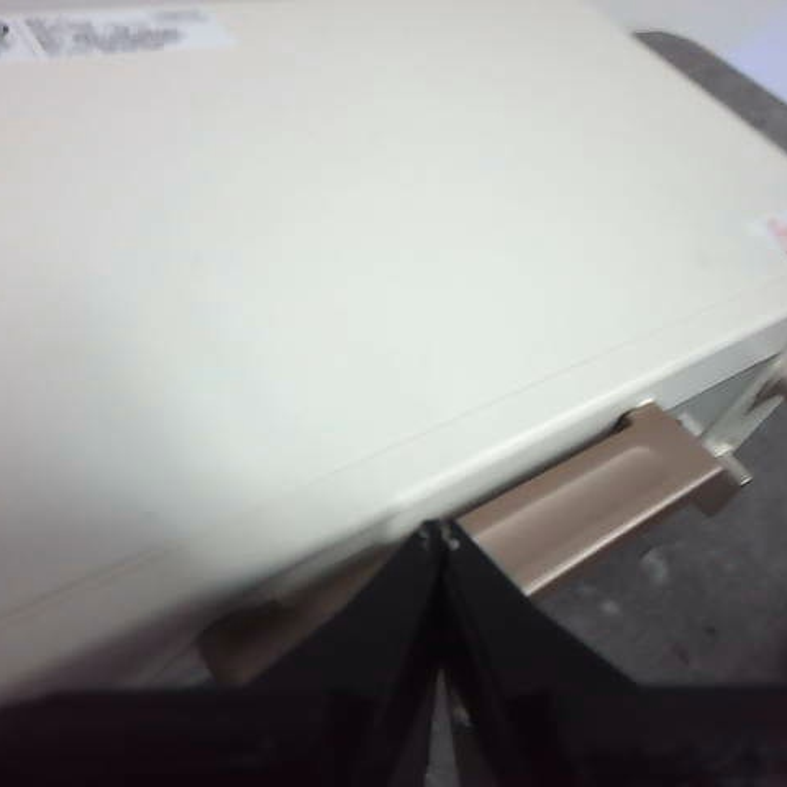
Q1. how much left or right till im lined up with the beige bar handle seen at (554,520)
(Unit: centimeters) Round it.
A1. 3 to the right

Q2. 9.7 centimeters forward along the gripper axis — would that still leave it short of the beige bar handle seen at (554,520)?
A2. no

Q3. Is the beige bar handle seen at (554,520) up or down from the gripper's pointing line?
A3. down

